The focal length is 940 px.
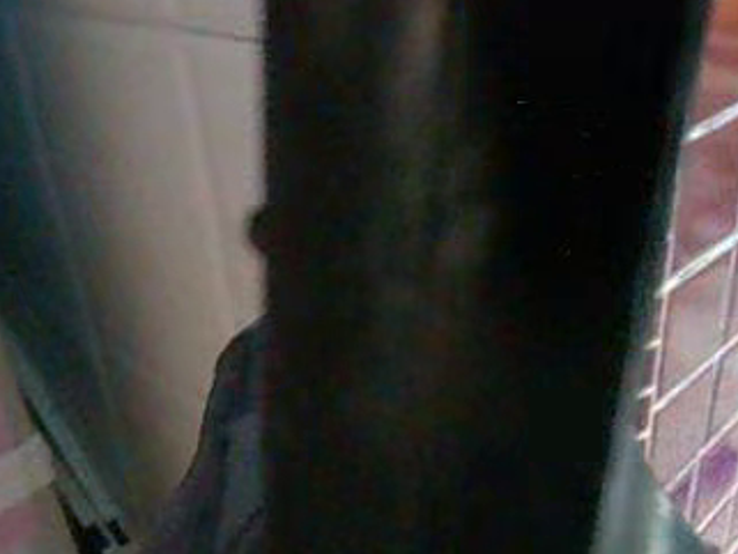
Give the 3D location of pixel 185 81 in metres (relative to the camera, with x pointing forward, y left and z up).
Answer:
(0.478, 0.094, 0.099)

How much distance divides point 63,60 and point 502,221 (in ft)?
1.818

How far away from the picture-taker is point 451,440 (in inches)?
2.09

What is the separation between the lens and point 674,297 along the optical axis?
1.063 ft

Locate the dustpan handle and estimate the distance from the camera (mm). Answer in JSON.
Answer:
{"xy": [483, 263], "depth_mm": 52}

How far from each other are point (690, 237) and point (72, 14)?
14.51 inches

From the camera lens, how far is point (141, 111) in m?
0.519

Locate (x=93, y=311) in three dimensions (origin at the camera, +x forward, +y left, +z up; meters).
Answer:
(0.672, 0.202, -0.025)

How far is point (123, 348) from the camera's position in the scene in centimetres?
66.5

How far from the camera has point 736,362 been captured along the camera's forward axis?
15.57 inches

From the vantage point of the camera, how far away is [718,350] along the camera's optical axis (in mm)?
374

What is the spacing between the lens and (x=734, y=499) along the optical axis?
0.458 metres

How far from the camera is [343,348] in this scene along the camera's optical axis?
0.053m
